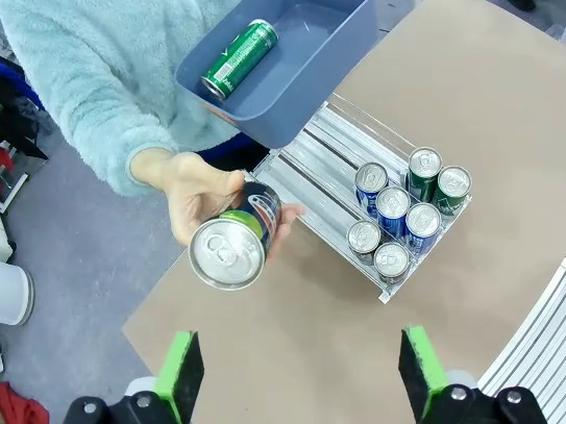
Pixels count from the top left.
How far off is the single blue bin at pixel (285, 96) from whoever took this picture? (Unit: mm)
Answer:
About 449 millimeters.
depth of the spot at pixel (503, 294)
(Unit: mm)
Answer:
About 572 millimeters.
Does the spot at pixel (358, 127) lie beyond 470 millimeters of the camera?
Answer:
Yes.
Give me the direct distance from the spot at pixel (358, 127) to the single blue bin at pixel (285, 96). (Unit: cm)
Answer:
About 33.2 centimeters.
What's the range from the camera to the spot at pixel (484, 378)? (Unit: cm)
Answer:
About 64.4 centimeters.
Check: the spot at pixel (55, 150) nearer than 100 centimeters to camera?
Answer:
No.
